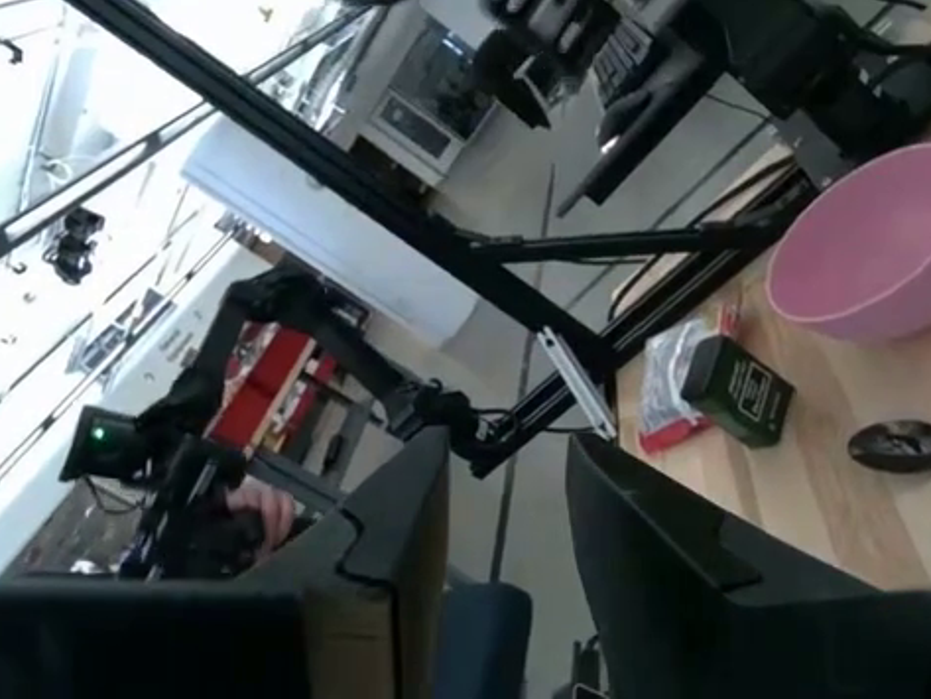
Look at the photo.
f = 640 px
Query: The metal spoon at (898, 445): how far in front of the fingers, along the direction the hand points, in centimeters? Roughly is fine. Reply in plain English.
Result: The approach-axis offset between the TCP and the metal spoon at (898, 445) is 25 cm.
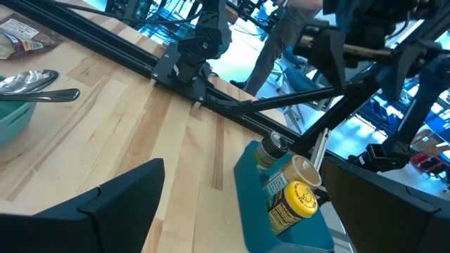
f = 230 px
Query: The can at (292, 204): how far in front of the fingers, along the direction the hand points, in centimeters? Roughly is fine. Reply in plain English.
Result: The approach-axis offset between the TCP and the can at (292, 204) is 15 cm.
